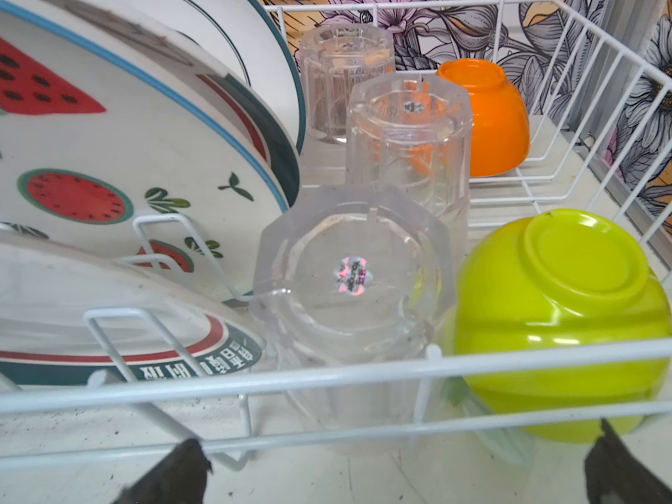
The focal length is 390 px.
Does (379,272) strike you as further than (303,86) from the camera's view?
No

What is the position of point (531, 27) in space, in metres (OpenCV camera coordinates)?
(0.205, -0.220, 0.370)

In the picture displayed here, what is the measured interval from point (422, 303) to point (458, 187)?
0.106 meters

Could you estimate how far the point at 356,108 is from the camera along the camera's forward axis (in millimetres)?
194

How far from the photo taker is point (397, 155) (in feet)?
0.613

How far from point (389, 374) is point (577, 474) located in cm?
14.0

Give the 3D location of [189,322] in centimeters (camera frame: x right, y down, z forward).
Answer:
(-5.9, 2.7, 17.4)

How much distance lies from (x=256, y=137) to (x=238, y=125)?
1.0 centimetres

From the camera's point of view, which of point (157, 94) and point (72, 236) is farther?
point (72, 236)

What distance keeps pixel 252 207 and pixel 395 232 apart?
8.0 centimetres

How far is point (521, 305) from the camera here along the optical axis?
155mm

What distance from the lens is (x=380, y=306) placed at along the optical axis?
0.120 metres

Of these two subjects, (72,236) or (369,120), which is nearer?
(369,120)

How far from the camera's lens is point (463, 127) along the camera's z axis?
18.3cm

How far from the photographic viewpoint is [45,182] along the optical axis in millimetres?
180

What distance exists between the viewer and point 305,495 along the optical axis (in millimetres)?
183

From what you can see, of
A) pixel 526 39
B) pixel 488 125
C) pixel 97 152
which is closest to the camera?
pixel 97 152

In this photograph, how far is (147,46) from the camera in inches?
5.43

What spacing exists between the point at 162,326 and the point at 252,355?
0.125 ft

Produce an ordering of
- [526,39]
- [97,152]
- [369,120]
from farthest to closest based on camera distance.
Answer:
[526,39], [369,120], [97,152]

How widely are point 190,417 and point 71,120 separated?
0.467ft

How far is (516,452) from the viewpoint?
0.584ft

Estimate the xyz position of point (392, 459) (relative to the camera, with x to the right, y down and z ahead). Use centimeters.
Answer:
(2.8, 9.3, 18.6)
